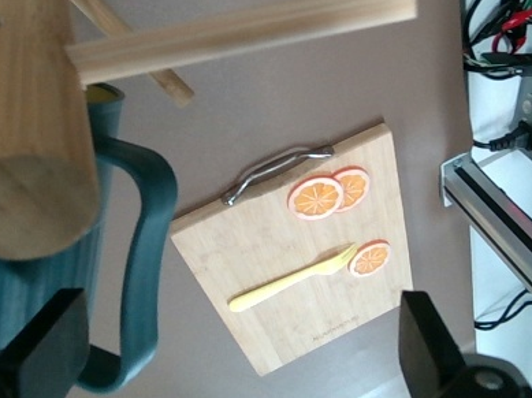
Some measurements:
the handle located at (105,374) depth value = 0.163 m
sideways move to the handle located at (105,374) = left by 0.042 m
